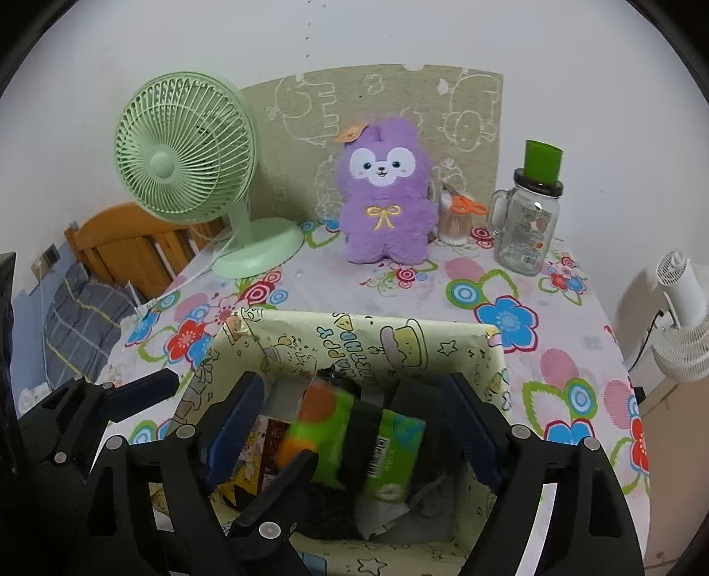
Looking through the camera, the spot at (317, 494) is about 14.0 centimetres away.
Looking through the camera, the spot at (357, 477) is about 12.7 centimetres away.
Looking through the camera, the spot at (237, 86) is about 33.7 centimetres away.
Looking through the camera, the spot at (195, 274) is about 42.5 centimetres away.
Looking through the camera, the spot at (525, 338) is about 26.3 centimetres away.
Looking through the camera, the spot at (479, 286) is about 33.1 centimetres away.
